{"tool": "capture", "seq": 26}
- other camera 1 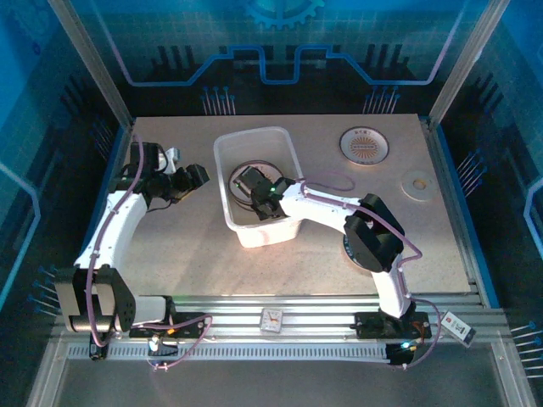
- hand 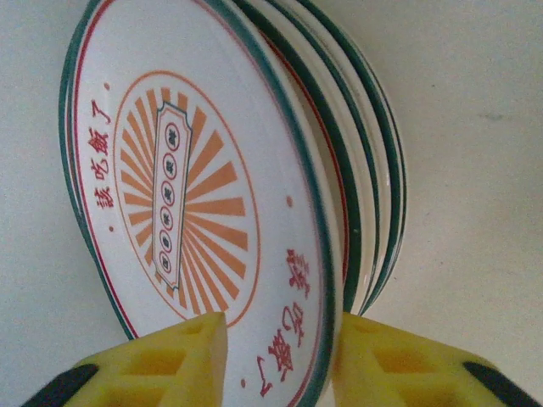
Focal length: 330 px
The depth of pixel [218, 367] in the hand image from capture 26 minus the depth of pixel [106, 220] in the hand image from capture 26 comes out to -121 millimetres.
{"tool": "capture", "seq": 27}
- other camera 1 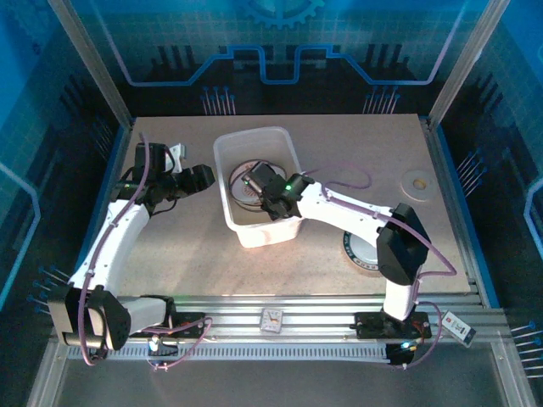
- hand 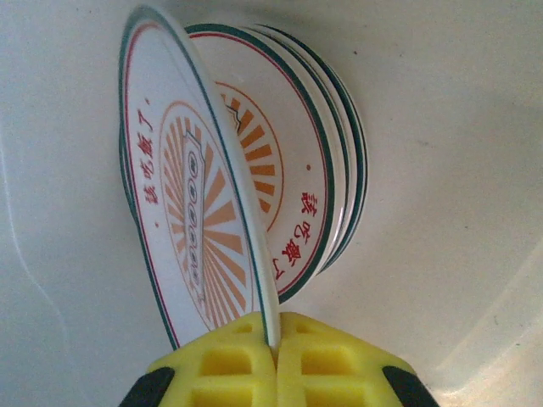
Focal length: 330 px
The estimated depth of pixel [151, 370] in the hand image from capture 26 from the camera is 73 millimetres.
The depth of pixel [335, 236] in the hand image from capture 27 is 180 millimetres.
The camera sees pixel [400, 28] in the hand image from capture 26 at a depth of 114 millimetres.
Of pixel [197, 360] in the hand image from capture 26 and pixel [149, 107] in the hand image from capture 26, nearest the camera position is pixel [197, 360] in the hand image from capture 26.
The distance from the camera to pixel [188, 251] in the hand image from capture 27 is 169 millimetres.
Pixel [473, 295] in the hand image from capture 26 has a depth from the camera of 129 millimetres.
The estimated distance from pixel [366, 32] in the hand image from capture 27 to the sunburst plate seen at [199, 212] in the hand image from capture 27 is 138 millimetres.
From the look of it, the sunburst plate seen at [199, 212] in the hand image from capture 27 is 147 millimetres from the camera.
